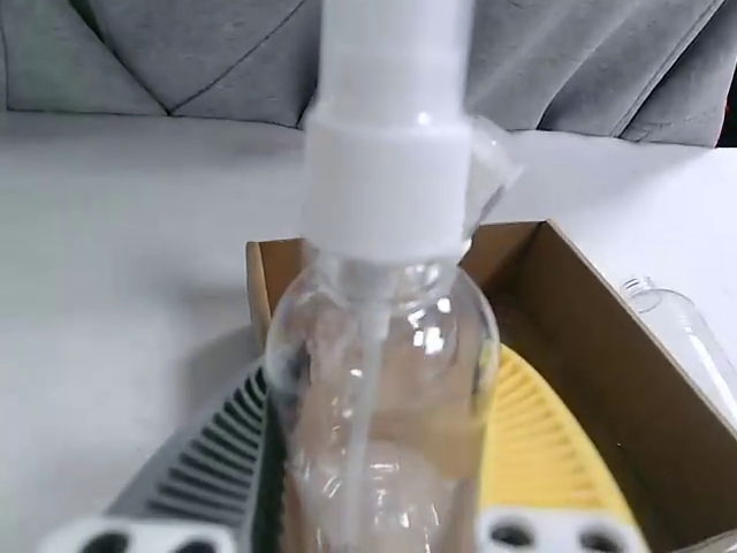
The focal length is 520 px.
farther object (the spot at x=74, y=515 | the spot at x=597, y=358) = spot at x=597, y=358
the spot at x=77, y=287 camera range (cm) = 28.9
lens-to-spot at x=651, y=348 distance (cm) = 22.0
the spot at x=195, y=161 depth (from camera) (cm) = 40.2
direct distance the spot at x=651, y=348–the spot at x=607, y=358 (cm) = 2.6
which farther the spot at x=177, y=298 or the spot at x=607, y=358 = spot at x=177, y=298
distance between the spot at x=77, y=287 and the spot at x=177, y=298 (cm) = 5.6
